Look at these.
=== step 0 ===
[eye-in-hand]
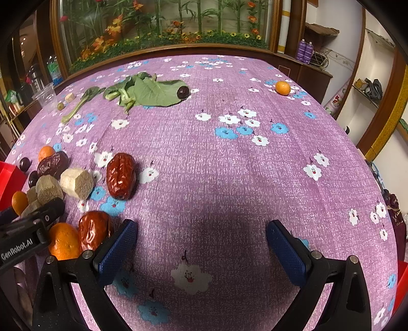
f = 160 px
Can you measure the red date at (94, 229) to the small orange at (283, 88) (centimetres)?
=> 35.9 centimetres
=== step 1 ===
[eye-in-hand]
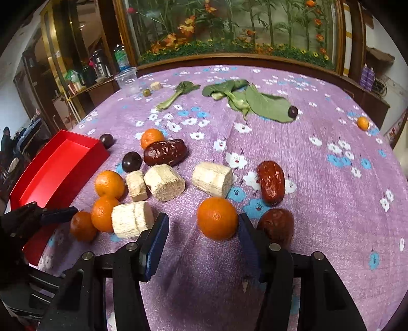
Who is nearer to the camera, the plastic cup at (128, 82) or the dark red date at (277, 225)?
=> the dark red date
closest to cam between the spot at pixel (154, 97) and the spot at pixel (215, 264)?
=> the spot at pixel (215, 264)
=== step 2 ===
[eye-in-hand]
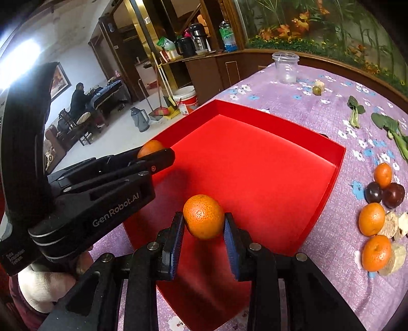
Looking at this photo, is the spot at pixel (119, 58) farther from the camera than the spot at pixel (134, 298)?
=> yes
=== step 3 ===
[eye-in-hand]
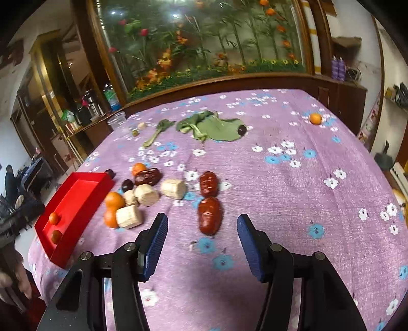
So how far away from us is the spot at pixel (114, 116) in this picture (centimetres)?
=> 53.4 centimetres
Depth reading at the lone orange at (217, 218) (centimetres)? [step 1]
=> 10.6 centimetres
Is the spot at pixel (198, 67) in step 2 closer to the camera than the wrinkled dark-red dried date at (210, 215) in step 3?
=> no
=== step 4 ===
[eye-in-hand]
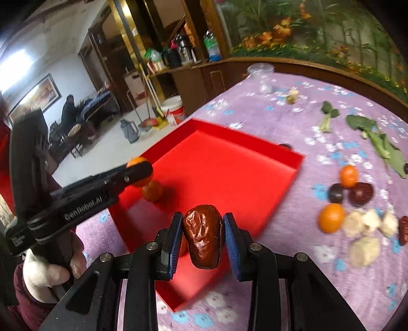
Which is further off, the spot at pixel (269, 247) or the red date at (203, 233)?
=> the spot at pixel (269, 247)
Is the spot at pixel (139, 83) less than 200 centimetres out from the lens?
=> no
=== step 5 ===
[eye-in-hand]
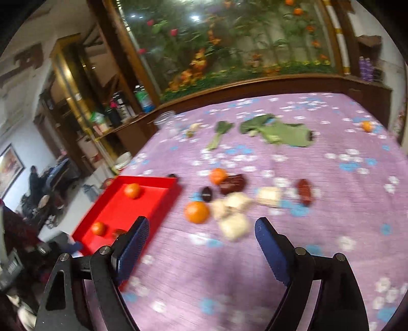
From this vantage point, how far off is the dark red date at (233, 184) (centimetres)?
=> 25.0 centimetres
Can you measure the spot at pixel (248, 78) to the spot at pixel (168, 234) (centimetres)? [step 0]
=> 36.4 centimetres
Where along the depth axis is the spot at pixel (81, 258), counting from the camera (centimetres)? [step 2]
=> 8.4 centimetres
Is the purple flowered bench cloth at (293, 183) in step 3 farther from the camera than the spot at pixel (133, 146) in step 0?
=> yes
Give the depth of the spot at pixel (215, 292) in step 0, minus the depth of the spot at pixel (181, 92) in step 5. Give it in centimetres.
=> -124.5 centimetres
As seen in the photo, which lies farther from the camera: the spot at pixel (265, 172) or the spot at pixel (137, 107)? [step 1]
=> the spot at pixel (137, 107)
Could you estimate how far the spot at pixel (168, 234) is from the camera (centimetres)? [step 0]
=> 11.0 centimetres
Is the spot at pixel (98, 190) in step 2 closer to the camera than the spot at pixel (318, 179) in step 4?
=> yes
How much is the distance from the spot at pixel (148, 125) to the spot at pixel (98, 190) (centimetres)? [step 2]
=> 218.8 centimetres
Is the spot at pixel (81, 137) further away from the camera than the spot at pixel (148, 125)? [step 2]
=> yes
